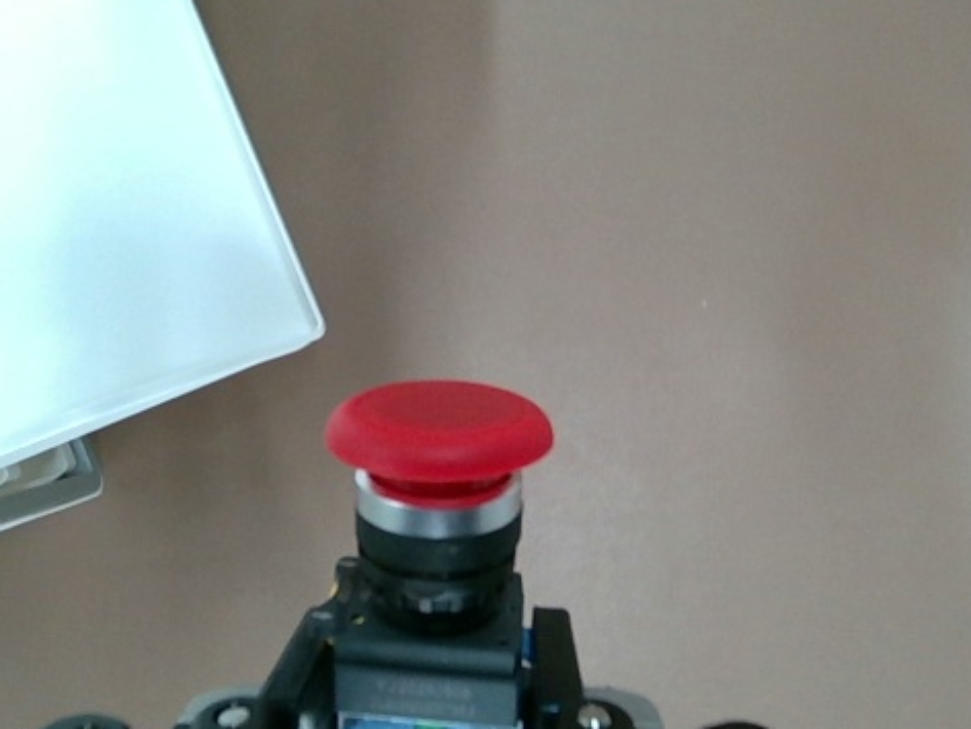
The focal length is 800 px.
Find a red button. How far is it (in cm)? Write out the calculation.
Position in the image: (440, 442)
Opposite edges: (327, 443), (551, 443)
Size in the image = 551 - 327 = 224 px
True size ≈ 3.8 cm
Distance from the camera = focal length * true size / size in the image = 800 * 3.8 / 224 = 13.6 cm
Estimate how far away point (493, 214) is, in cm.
43.6
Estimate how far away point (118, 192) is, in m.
0.291
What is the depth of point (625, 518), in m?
0.437
